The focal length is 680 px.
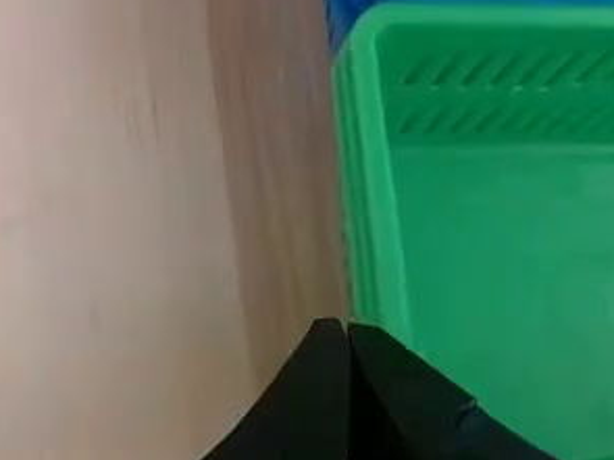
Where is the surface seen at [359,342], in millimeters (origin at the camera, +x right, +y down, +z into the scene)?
(7, 16, 95)

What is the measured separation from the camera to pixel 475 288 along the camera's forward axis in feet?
0.629

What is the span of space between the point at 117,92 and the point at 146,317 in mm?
64

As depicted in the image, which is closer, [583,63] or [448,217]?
[583,63]

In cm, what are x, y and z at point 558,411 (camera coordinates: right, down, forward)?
(7.0, 5.1, 19.0)

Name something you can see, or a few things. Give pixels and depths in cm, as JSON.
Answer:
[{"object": "green basket", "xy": [602, 246], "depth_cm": 20.1}]

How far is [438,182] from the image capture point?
19.4 centimetres

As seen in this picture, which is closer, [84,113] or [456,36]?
[456,36]

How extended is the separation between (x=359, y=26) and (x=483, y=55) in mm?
33

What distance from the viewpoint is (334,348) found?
9.2 centimetres

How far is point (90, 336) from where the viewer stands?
0.576 ft

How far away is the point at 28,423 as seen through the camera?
0.168 meters

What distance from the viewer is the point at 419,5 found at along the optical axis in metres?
0.130

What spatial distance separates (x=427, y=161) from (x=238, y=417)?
8.9cm

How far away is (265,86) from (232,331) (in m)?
0.072

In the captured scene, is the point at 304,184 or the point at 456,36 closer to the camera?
the point at 456,36

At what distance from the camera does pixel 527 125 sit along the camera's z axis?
187 millimetres

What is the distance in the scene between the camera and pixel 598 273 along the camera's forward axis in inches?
7.87
